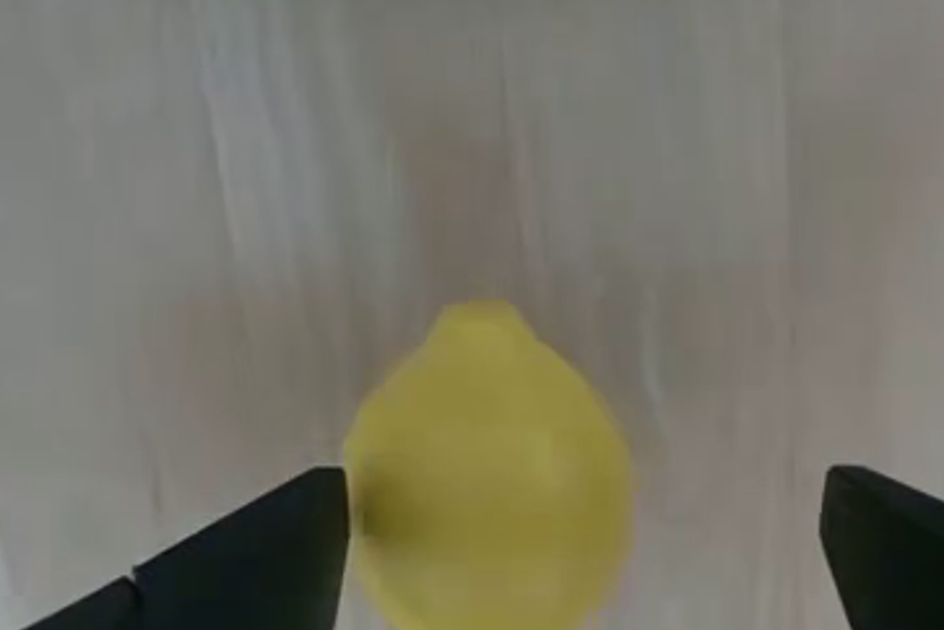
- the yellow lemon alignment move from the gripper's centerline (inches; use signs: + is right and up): -0.5, 0.2
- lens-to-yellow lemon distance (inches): 4.5
